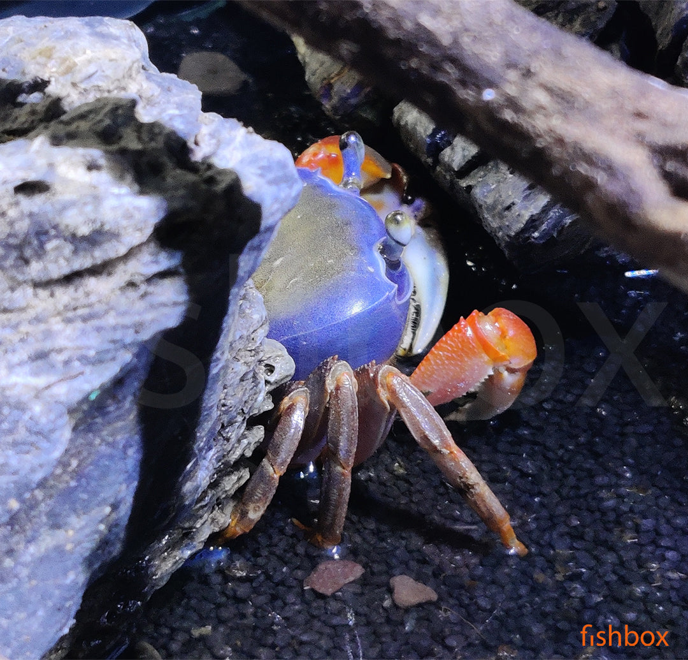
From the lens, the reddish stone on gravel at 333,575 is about 9.9in away.
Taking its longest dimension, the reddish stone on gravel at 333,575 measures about 0.6in.
